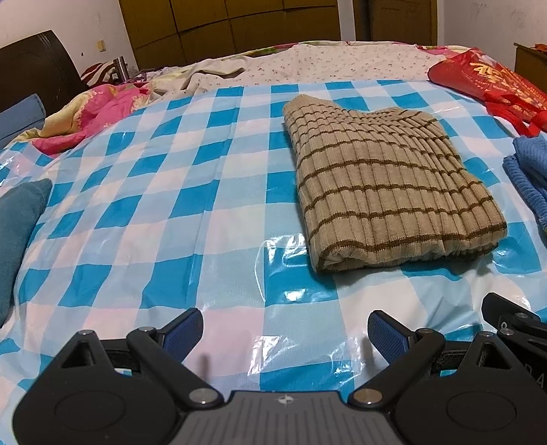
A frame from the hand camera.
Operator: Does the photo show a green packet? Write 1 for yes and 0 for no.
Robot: 0
